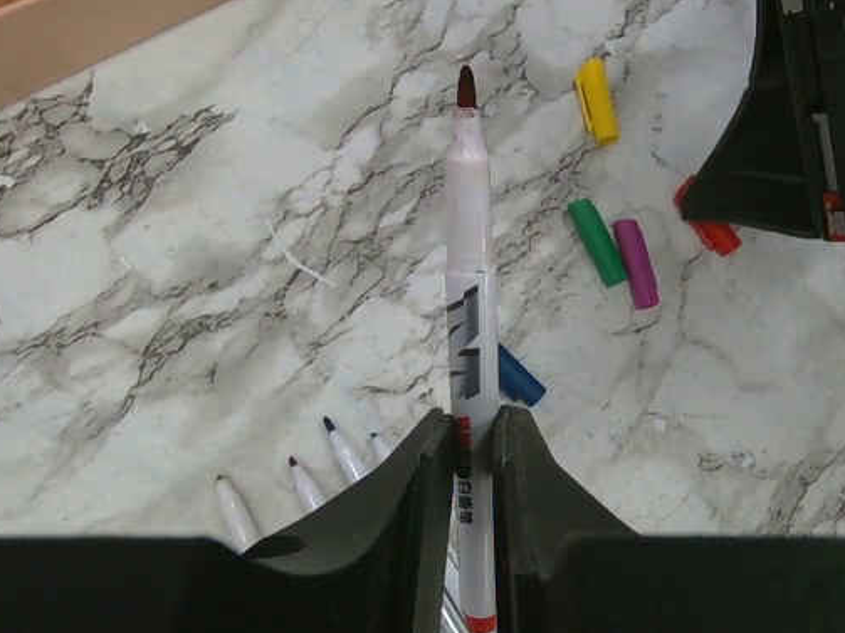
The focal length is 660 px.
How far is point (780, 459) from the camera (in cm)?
30.7
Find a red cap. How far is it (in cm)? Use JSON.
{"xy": [719, 239], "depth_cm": 31.8}
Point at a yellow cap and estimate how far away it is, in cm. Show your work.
Pixel: (592, 81)
Opposite edges: (586, 61), (605, 144)
Apparent size = sqrt((605 - 586)**2 + (144 - 61)**2) = 85 px
Physical size ~ 4.3 cm
Depth = focal length * physical size / apparent size = 660 * 4.3 / 85 = 33.4 cm
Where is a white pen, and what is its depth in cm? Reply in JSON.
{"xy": [472, 269], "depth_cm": 12.5}
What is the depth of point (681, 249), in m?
0.320
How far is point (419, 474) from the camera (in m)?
0.103
